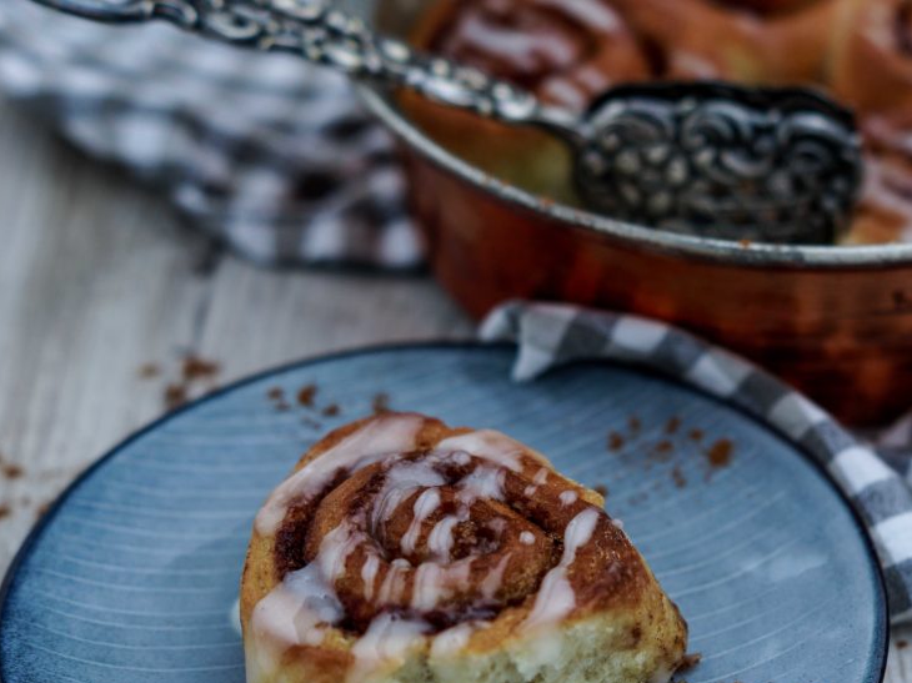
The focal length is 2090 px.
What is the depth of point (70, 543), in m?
0.499
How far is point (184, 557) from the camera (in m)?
0.506
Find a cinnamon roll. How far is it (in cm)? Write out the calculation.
Pixel: (440, 604)
Edges: (241, 608), (671, 604)
Size in the image = sqrt((671 - 241)**2 + (608 - 604)**2) = 430 px
True size ~ 9.3 cm
Distance from the camera = focal length * true size / size in the image = 2090 * 9.3 / 430 = 45.2 cm
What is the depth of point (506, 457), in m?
0.485
